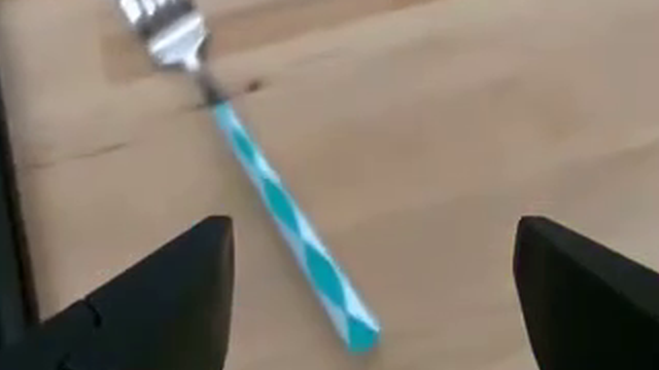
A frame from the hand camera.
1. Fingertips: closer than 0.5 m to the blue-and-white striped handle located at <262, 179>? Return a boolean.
True
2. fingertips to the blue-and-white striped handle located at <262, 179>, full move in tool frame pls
Left 0.040 m / down 0.066 m / forward 0.178 m
